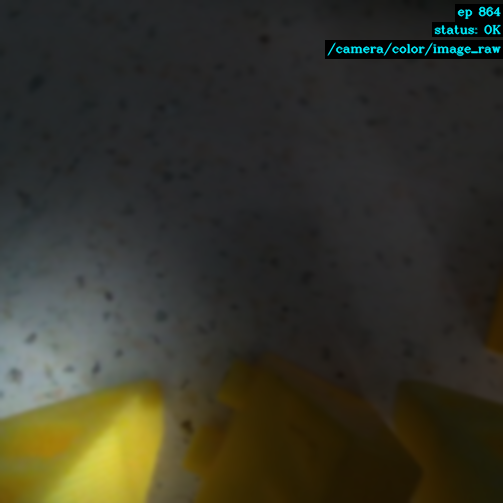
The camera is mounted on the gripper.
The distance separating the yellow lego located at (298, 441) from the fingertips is 2.3 cm.
